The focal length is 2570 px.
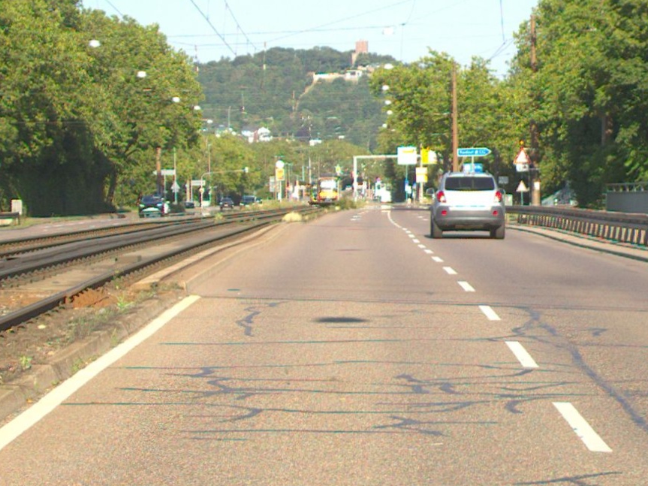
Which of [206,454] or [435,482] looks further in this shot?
[206,454]

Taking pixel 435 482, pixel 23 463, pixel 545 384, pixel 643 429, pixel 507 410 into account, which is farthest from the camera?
pixel 545 384

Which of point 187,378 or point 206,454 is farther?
point 187,378

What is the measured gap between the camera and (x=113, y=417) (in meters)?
16.1

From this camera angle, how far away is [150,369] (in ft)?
63.9

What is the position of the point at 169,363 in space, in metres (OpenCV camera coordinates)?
(-1.22, 0.94, 20.33)

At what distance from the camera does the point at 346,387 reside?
1820 cm

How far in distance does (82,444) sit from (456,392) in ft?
13.6

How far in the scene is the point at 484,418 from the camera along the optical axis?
53.0 ft

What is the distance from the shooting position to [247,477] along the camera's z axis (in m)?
13.0

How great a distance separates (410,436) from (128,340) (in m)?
7.50

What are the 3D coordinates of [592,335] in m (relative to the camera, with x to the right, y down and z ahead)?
(2.47, 0.84, 23.59)

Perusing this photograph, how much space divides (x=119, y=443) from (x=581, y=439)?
8.79ft

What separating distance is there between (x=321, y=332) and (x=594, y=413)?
800 cm

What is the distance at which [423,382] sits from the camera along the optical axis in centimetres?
1872

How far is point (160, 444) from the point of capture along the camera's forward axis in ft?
48.2

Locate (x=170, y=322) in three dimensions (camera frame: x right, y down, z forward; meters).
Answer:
(-1.51, 0.78, 25.33)

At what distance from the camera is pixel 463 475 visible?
13172 mm

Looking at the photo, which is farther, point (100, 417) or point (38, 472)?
point (100, 417)

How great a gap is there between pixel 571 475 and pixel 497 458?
0.90 metres

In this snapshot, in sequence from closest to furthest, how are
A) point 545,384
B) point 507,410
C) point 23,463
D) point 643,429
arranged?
point 23,463, point 643,429, point 507,410, point 545,384

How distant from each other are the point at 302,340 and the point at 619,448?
888 cm

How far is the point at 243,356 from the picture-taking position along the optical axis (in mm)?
21276
